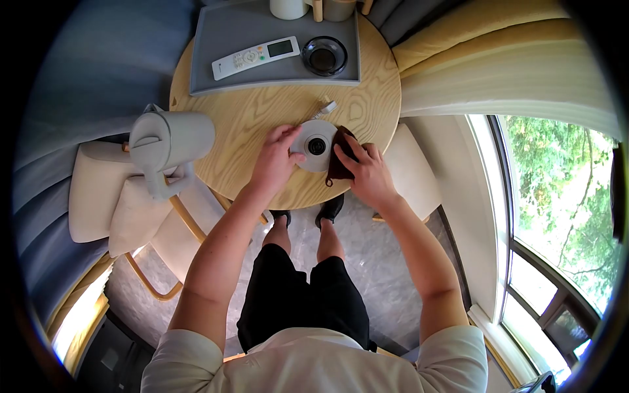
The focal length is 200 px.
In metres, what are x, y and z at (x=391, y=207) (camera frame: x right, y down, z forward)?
(0.140, 0.026, 0.382)

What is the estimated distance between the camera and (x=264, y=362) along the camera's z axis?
212mm

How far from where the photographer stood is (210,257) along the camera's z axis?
0.300 metres

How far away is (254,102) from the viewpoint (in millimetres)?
400

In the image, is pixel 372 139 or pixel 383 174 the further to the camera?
pixel 372 139

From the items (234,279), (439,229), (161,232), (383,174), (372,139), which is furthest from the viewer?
(439,229)

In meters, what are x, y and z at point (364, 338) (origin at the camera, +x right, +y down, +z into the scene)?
(0.142, 0.458, 0.511)

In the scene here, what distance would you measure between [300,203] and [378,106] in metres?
0.307

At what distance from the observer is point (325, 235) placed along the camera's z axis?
1.089m

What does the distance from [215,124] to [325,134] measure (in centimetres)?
25.8

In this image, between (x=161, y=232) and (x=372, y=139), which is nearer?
(x=372, y=139)

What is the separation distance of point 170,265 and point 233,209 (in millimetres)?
905

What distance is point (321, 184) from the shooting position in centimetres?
48.6

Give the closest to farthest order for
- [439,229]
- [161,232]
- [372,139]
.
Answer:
[372,139] < [161,232] < [439,229]

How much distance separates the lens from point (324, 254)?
0.932 metres

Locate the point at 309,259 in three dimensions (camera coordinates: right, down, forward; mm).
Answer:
(-76, 458, 1377)

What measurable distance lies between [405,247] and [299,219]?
98.5cm

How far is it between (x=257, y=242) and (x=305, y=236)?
1.151 ft

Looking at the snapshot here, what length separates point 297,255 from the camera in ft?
4.519

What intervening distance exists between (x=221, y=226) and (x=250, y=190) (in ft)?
0.283

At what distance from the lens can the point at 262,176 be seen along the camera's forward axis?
351mm

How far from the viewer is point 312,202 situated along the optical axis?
498mm

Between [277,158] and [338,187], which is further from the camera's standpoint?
[338,187]
